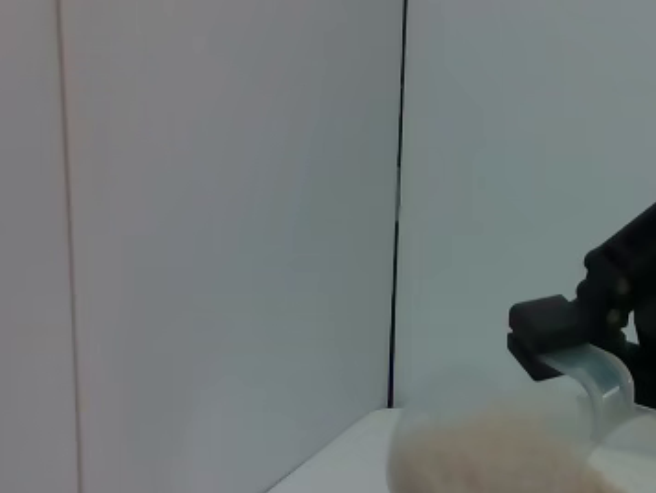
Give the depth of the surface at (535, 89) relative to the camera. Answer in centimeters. roughly 85 cm
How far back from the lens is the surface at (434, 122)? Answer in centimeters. roughly 89 cm
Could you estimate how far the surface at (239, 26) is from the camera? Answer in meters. roughly 0.67 m
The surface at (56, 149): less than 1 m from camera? yep
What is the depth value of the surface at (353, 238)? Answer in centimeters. roughly 85 cm
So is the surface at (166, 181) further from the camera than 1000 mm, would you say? nope
